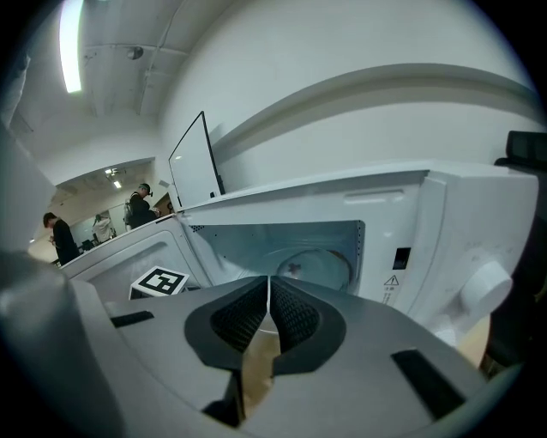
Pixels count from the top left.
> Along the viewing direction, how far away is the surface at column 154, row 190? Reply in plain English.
From where the picture was taken, the surface at column 154, row 190 is about 99.1 inches away.
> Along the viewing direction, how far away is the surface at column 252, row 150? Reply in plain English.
From where the picture was taken, the surface at column 252, row 150 is about 40.8 inches away.
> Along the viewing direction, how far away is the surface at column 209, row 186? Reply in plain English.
From where the picture was taken, the surface at column 209, row 186 is about 41.9 inches away.
